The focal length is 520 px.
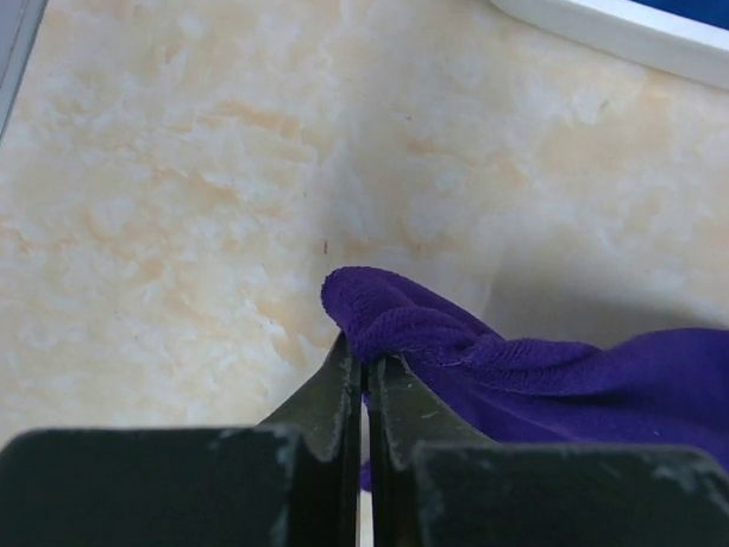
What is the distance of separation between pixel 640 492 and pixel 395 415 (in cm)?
5.6

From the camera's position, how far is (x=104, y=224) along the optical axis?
1.029ft

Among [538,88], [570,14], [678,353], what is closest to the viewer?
[570,14]

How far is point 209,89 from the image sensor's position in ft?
1.015

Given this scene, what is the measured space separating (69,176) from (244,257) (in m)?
0.119

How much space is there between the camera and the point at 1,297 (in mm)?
317

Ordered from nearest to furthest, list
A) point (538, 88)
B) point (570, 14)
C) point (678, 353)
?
point (570, 14)
point (678, 353)
point (538, 88)

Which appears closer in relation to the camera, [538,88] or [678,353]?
[678,353]

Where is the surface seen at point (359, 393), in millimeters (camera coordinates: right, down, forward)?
(-1, 23, 101)

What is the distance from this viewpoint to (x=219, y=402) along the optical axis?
31.4cm

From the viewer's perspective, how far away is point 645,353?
268 millimetres

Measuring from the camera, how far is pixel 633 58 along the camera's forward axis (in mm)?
290

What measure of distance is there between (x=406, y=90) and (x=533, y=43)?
0.264 ft

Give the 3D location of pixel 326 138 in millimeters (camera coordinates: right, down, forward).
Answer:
(-23, -81, 308)

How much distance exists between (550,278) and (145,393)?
0.256 metres

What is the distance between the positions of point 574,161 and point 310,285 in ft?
0.572

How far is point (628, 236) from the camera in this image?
0.998ft

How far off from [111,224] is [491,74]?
0.247 metres

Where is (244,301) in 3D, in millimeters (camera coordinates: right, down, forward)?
(-73, 17, 312)

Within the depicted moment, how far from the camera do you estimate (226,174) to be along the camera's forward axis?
31.0 cm

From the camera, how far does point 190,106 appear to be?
1.017 feet

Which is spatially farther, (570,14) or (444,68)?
(444,68)

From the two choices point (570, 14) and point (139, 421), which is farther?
point (139, 421)
